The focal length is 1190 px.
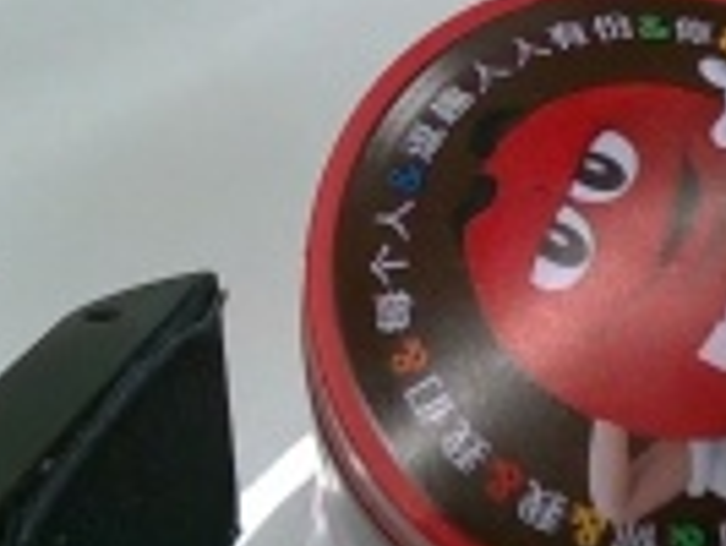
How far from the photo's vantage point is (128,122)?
0.648 feet

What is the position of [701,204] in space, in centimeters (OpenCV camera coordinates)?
(3.0, -0.6, 10.3)

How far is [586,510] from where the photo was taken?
0.311 feet

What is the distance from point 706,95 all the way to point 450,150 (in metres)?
0.03

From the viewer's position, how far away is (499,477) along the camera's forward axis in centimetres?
9.6

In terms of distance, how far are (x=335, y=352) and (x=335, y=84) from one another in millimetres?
105

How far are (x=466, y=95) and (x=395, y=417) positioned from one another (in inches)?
1.21

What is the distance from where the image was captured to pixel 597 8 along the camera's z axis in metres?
0.11

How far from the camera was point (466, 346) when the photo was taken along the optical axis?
0.328 feet

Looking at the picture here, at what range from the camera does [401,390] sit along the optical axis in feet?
0.33

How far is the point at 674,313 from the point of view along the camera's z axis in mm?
100

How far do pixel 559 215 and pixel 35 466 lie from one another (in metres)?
0.05

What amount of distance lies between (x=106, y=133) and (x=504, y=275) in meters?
0.11

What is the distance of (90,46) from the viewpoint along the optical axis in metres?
0.20

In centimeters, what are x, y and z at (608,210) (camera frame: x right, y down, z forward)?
(2.2, -0.6, 10.3)

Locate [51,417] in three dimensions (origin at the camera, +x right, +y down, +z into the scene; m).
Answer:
(-0.020, 0.009, 0.080)

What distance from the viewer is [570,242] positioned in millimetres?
102
